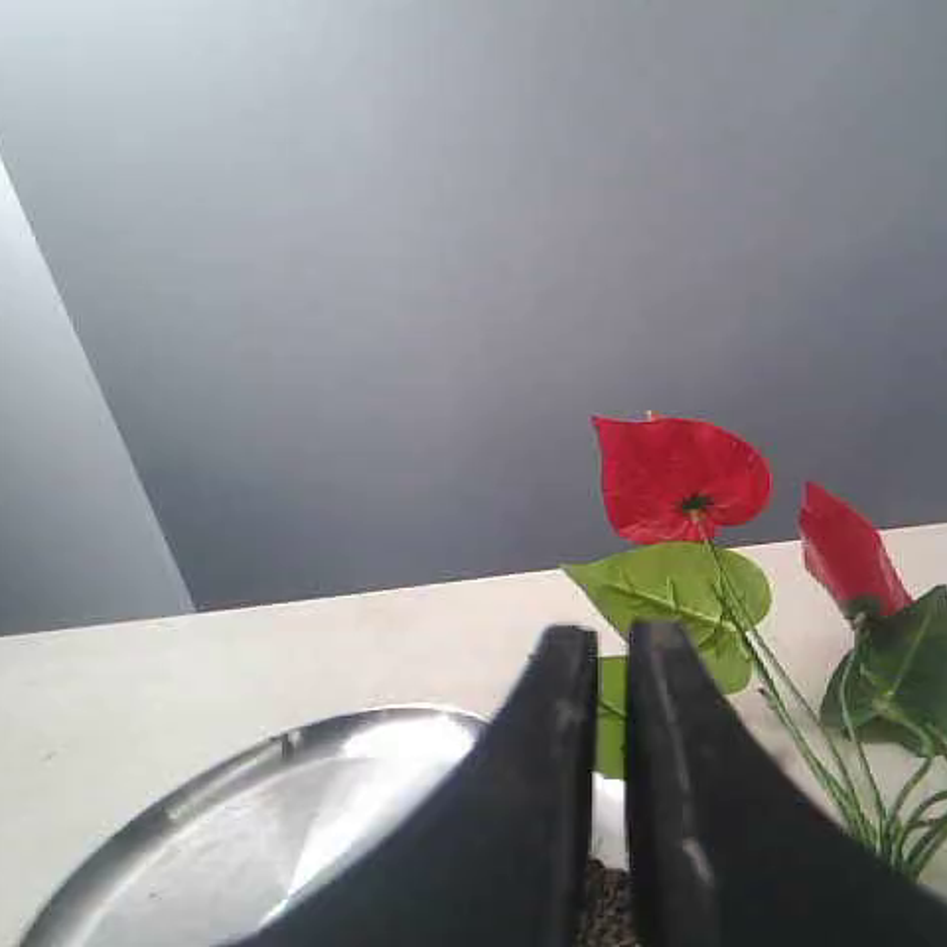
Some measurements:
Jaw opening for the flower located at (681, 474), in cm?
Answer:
~9 cm
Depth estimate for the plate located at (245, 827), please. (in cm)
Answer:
~54 cm
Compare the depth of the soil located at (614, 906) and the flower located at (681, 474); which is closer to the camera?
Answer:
the soil
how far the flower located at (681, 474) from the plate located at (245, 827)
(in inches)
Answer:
~12 in
